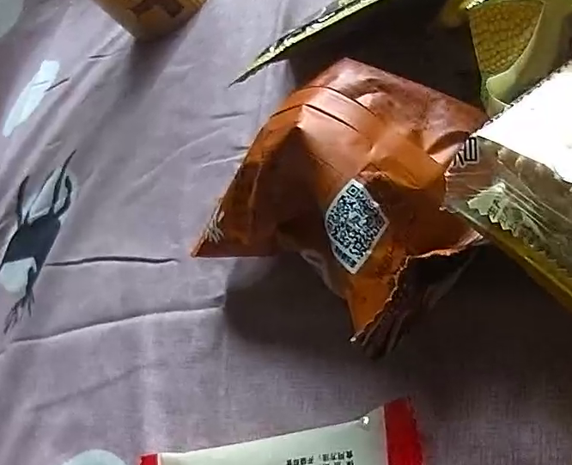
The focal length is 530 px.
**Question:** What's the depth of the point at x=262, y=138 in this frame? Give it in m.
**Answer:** 0.143

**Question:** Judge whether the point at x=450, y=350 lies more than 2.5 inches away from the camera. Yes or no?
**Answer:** yes

